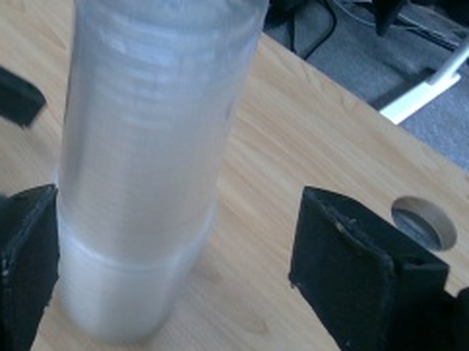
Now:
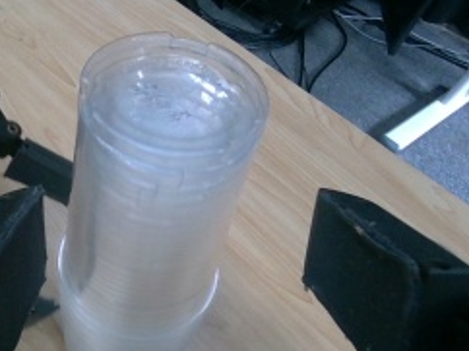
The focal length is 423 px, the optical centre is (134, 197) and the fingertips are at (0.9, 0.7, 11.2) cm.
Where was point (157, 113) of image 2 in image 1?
[156, 4]
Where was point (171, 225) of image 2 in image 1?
[170, 128]
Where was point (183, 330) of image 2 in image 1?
[180, 259]
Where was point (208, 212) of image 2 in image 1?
[207, 113]
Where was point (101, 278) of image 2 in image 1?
[95, 197]
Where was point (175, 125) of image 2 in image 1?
[174, 14]
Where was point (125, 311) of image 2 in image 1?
[119, 235]
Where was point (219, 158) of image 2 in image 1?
[219, 45]
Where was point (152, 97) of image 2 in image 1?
out of view
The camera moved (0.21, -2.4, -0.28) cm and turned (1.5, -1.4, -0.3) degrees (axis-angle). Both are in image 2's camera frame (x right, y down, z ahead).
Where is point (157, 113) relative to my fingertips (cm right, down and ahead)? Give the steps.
Match in image 1: (156, 4)
Lens distortion: small
Corrected for the turn = (156, 4) rotated by (-1.5, 1.4, 0.3) degrees = (167, 17)
Parallax in y = 17 - 113 = -96 px
Pixels from centre = 17 - 197 = -180 px
Depth = (focal length * move down - pixels from centre * move ahead) / parallax = (423 * (-2.4) - (-180) * (-0.28)) / (-96) = (-1015.2 - 50.4) / (-96) = -1065.6 / (-96) = 11.1 cm
Right of the camera = (x - centre x) * depth / focal length = (157 - 134) * 11.1 / 423 = 0.6 cm
Down from the camera = (y - centre y) * depth / focal length = (113 - 197) * 11.1 / 423 = -2.2 cm
Offset = (right, down, depth) - fingertips = (0.6, -2.2, 11.1) - (0.9, 0.7, 11.2) = (-0.3, -2.9, -0.1) cm
Between the fingers? no
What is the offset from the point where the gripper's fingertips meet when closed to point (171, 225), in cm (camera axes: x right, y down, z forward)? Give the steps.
Match in image 1: (170, 128)
Lens distortion: small
Corrected for the turn = (170, 128) rotated by (-1.5, 1.4, 0.3) degrees = (181, 139)
Parallax in y = 139 - 225 = -86 px
Pixels from centre = 139 - 197 = -58 px
Depth = (focal length * move down - pixels from centre * move ahead) / parallax = (423 * (-2.4) - (-58) * (-0.28)) / (-86) = (-1015.2 - 16.24) / (-86) = -1031.44 / (-86) = 12.0 cm
Right of the camera = (x - centre x) * depth / focal length = (171 - 134) * 12.0 / 423 = 1.0 cm
Down from the camera = (y - centre y) * depth / focal length = (225 - 197) * 12.0 / 423 = 0.8 cm
Offset = (right, down, depth) - fingertips = (1.0, 0.8, 12.0) - (0.9, 0.7, 11.2) = (0.1, 0.1, 0.8) cm
Between the fingers? maybe
